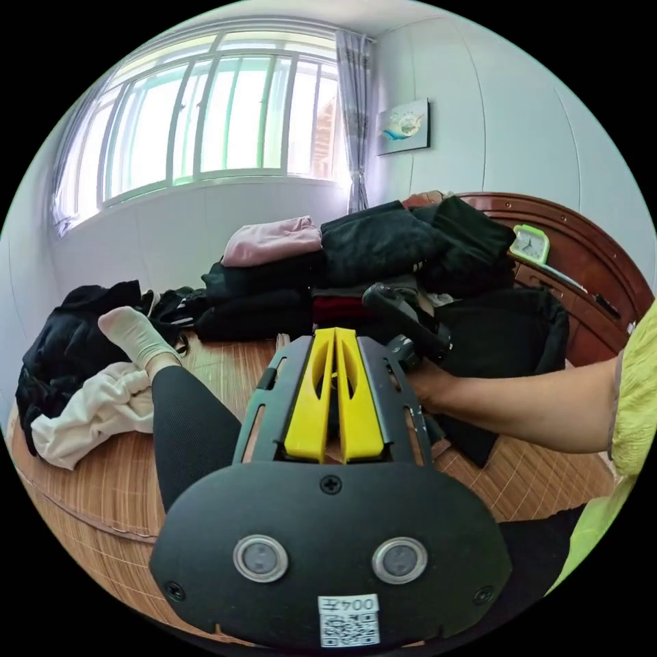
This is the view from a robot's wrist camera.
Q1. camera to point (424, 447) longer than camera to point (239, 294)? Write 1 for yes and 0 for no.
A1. 0

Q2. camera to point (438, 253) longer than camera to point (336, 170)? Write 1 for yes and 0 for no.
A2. 0

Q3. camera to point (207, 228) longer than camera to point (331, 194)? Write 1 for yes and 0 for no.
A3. 0

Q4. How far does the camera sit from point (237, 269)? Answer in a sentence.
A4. Point (237, 269) sits 51.5 centimetres from the camera.

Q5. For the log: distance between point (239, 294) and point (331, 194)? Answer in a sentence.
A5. Between point (239, 294) and point (331, 194), the distance is 149.2 centimetres.

